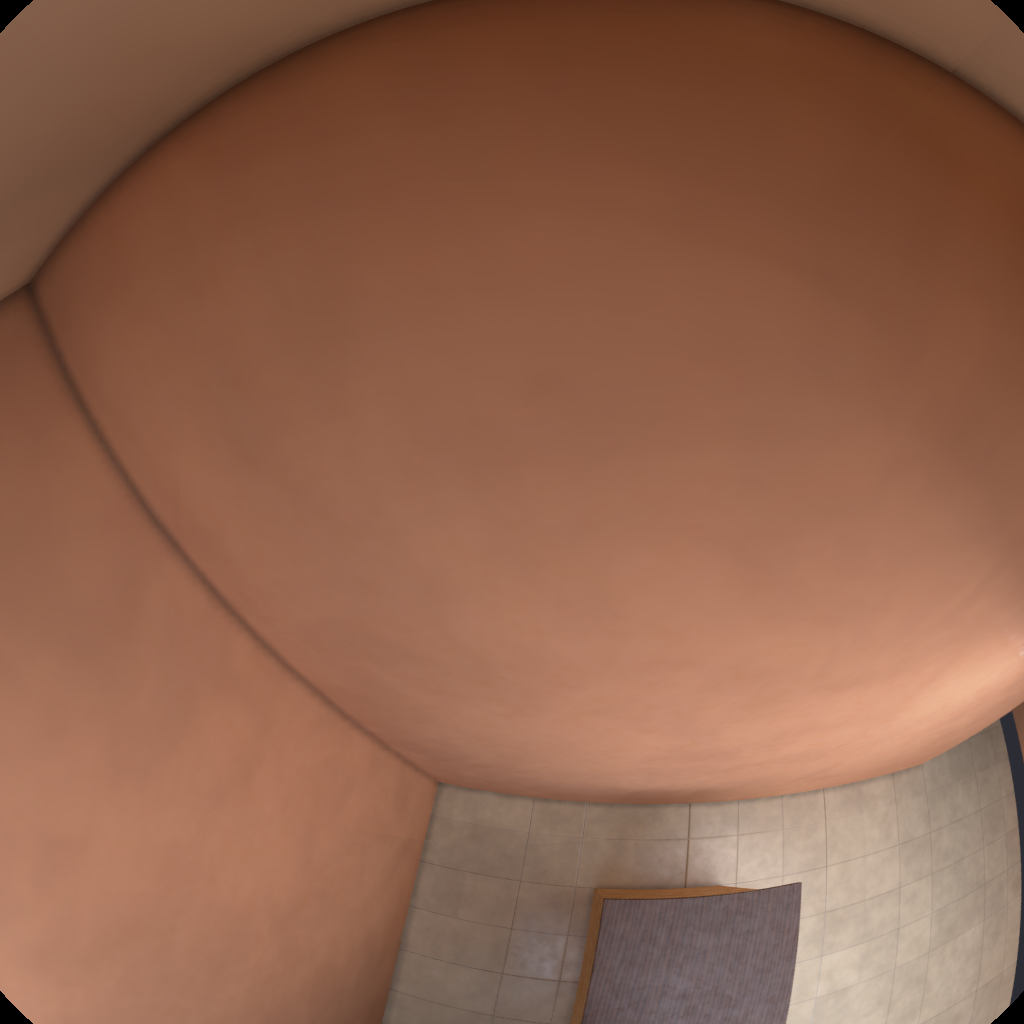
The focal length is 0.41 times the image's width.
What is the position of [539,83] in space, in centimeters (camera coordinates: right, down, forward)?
(1.8, -27.7, 17.2)

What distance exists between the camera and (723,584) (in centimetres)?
47.9

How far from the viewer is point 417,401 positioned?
370 millimetres

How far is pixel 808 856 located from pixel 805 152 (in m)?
2.955

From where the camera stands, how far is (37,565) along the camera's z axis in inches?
14.11

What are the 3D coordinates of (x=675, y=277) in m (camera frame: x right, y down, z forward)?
(0.118, -0.169, 0.256)

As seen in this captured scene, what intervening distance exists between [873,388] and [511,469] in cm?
35.8

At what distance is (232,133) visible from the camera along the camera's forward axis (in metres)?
0.192

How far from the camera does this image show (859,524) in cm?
37.2

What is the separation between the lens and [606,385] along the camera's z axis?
33.0cm

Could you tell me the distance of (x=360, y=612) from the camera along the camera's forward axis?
680 millimetres

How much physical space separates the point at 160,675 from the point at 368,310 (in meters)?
0.827

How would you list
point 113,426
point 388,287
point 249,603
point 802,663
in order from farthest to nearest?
point 249,603 → point 802,663 → point 113,426 → point 388,287

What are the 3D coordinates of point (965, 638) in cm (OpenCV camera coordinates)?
(97.1, 27.1, 49.6)

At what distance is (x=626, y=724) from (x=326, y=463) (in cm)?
85.2

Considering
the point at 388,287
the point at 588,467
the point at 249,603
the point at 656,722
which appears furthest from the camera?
the point at 656,722

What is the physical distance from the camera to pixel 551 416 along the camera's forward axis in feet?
1.181

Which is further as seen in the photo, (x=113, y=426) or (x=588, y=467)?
(x=113, y=426)

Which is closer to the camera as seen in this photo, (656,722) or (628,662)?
(628,662)

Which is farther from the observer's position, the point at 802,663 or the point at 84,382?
the point at 802,663

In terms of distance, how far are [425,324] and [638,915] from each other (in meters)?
1.730

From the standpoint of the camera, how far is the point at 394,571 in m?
0.569

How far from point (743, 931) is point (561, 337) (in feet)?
6.030
